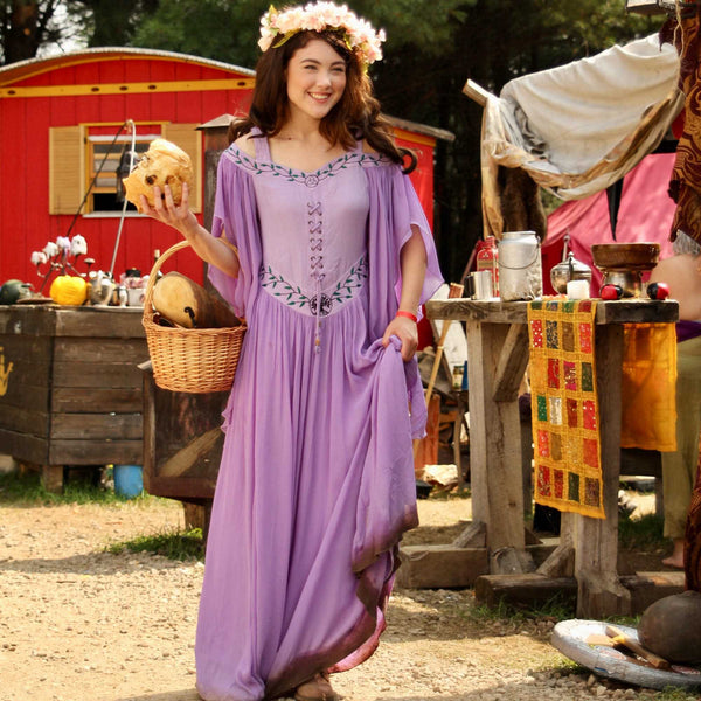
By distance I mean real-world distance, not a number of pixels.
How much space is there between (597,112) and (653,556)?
9.64ft

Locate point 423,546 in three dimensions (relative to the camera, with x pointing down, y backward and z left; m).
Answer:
(0.96, -5.98, -0.36)

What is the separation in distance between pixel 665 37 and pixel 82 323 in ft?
14.7

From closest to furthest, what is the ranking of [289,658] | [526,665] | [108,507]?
[289,658] → [526,665] → [108,507]

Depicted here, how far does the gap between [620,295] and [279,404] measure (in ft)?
5.45

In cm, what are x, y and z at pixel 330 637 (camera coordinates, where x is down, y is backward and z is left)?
(84, -359, 6)

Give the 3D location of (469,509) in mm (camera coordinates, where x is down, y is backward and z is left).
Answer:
(1038, -7949, -772)

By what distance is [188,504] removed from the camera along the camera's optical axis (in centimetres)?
657

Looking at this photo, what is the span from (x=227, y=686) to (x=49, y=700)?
0.58 m

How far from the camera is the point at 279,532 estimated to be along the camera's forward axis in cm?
367

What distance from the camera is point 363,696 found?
12.4ft

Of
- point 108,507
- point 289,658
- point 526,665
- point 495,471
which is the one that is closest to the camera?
point 289,658

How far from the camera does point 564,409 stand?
4.83 metres

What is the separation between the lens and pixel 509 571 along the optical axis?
18.3 ft

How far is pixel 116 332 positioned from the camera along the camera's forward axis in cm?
795

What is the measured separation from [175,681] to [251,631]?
500mm

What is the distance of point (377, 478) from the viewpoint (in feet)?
11.5

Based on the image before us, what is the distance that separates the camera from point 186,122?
38.4 ft

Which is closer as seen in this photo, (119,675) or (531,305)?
(119,675)

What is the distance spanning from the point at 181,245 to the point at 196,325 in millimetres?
275

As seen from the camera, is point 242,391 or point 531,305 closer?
point 242,391

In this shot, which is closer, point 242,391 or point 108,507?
point 242,391

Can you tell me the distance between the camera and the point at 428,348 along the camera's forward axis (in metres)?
10.5
